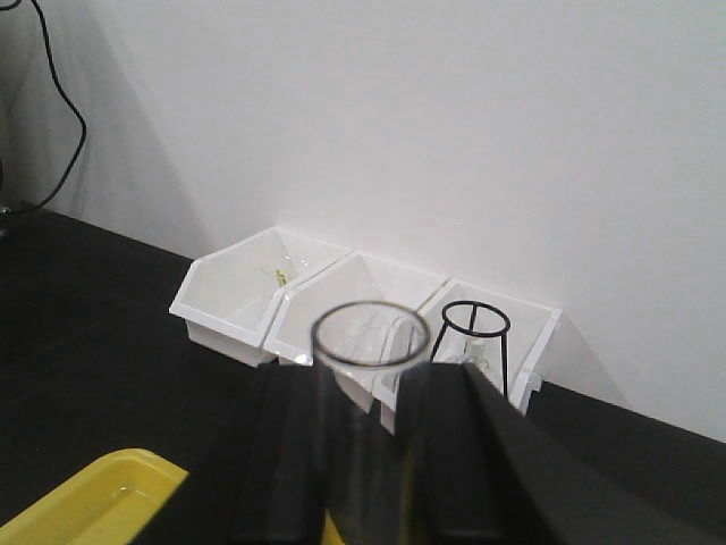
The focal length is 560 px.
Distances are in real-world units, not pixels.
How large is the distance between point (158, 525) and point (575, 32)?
0.693 m

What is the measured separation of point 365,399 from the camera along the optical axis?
106 mm

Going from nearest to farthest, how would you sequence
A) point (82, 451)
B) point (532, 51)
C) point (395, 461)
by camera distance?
point (395, 461) < point (82, 451) < point (532, 51)

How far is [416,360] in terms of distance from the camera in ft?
0.345

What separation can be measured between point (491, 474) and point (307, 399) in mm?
36

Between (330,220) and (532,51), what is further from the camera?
(330,220)

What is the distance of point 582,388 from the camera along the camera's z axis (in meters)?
0.775

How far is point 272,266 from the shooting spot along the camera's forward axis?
3.047 ft

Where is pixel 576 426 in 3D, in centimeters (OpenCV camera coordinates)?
(26.8, 21.4, 71.0)

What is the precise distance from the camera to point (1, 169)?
3.578ft

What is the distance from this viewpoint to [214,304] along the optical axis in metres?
0.830

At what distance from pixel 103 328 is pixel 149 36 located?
1.598ft

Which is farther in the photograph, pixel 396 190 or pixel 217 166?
pixel 217 166

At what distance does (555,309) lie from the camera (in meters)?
0.751

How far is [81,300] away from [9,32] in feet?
1.977

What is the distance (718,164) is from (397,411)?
65.2 centimetres

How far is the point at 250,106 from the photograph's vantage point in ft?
2.914

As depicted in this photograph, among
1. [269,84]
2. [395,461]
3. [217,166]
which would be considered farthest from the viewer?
[217,166]

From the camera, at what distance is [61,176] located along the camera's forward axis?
1.165m

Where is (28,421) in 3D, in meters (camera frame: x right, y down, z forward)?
(-0.374, 0.185, 0.632)

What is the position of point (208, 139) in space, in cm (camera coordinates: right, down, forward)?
(-26.3, -19.9, 95.2)

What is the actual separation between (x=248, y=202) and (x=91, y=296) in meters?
0.291

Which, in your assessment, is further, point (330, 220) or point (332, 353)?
point (330, 220)
